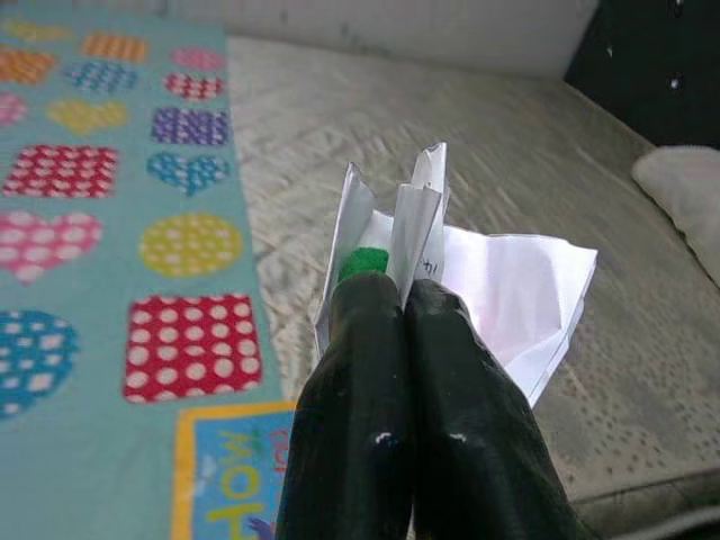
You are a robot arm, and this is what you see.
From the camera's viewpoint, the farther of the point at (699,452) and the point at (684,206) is the point at (684,206).
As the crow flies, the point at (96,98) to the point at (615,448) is 998 mm.
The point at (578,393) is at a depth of 578 mm.
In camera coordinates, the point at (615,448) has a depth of 528 mm.
